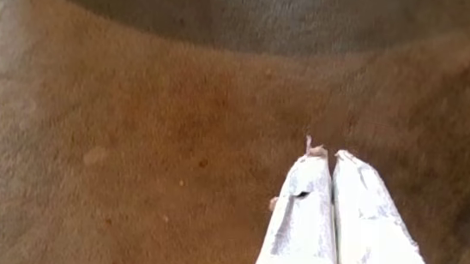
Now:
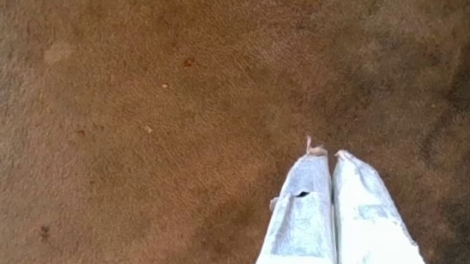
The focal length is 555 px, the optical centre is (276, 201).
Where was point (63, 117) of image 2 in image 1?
[95, 207]
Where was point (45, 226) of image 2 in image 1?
out of view
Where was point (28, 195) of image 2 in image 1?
out of view
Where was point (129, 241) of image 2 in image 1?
out of view
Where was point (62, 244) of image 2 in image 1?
out of view
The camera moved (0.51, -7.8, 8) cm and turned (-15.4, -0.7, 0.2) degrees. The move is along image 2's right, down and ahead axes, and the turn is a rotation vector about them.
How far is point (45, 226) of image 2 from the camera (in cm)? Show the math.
Match in image 1: out of view, so can't triangulate
Depth by eye ~ 54.1 cm
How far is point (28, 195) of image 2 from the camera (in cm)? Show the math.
Match in image 1: out of view, so can't triangulate
Depth by eye ~ 53.7 cm
